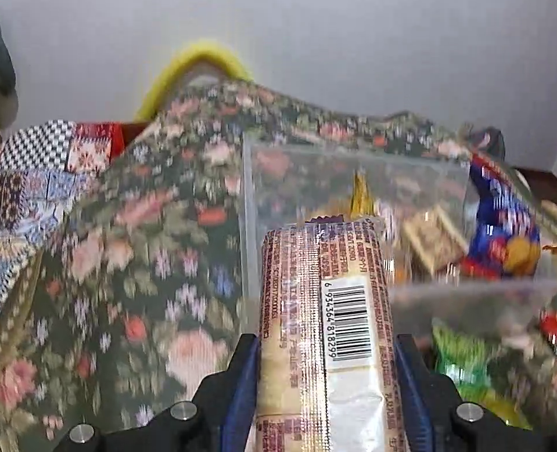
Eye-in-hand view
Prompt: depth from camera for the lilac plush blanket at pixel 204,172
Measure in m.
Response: I can't spot any lilac plush blanket.

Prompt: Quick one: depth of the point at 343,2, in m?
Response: 1.203 m or so.

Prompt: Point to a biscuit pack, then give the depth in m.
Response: 326,389, 0.092 m

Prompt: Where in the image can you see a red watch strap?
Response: I don't see the red watch strap anywhere in the frame.

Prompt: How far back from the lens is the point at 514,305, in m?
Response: Close to 0.220 m.

